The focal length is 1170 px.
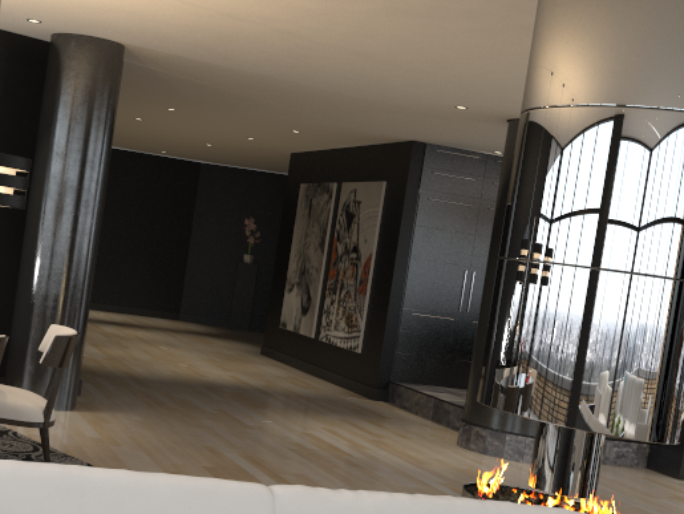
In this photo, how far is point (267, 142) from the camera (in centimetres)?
1479

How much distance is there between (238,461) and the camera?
756cm

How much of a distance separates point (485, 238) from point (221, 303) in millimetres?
8177

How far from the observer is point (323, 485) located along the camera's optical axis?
722 centimetres

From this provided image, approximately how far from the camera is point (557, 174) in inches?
179

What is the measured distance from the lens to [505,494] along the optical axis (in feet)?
16.3

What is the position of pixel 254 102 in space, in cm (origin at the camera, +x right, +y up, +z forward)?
(-82, 144, 1098)

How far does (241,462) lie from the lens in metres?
7.53

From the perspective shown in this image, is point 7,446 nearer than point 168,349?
Yes

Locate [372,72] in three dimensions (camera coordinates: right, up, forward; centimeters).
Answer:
(21, 130, 841)

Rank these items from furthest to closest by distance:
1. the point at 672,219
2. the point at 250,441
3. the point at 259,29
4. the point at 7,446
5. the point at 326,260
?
the point at 326,260
the point at 250,441
the point at 259,29
the point at 7,446
the point at 672,219

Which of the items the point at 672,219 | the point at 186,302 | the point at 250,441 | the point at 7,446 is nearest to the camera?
the point at 672,219

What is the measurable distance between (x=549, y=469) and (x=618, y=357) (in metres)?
0.57

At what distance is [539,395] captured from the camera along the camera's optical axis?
449cm

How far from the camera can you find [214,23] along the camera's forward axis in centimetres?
731

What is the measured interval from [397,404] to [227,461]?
4.81 metres

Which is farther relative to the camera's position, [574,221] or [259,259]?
[259,259]

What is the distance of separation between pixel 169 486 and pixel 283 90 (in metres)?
7.43

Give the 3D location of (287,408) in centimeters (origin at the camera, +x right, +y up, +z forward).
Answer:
(-49, -137, 1059)

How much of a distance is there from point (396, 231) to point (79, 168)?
4.73 m

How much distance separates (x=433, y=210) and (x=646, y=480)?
3.89 metres

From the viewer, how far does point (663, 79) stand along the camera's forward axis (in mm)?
4350

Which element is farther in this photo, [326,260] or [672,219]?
[326,260]
